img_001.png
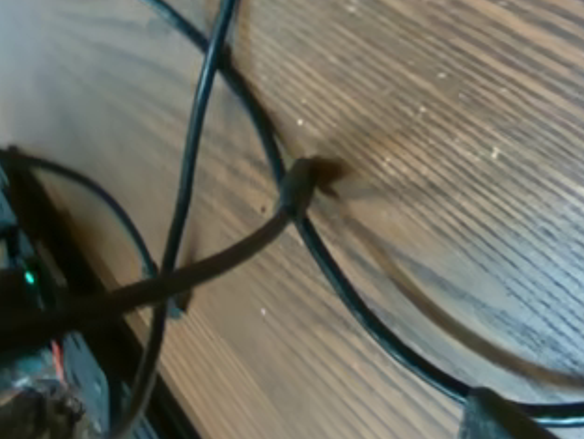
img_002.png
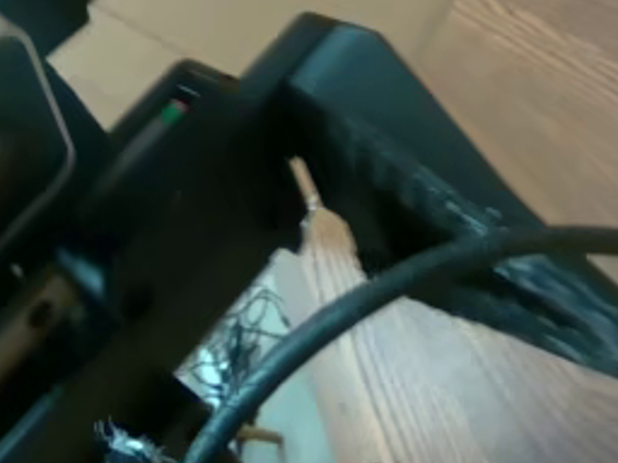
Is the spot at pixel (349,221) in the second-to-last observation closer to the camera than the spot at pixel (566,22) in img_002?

yep

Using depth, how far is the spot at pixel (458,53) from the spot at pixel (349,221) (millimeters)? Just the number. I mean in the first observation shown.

63

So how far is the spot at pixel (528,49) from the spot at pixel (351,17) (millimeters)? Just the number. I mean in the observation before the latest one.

52

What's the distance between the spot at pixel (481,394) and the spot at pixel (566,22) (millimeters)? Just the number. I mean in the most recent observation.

343

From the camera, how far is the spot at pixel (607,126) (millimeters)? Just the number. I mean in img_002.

636

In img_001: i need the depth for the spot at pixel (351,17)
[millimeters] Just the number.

159

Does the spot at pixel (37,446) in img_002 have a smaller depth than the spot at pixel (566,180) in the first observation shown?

nope

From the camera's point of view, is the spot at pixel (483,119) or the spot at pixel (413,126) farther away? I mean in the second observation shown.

spot at pixel (483,119)

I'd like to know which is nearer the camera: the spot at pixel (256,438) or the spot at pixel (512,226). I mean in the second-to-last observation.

spot at pixel (512,226)

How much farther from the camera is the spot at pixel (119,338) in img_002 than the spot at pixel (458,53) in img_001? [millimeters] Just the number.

21

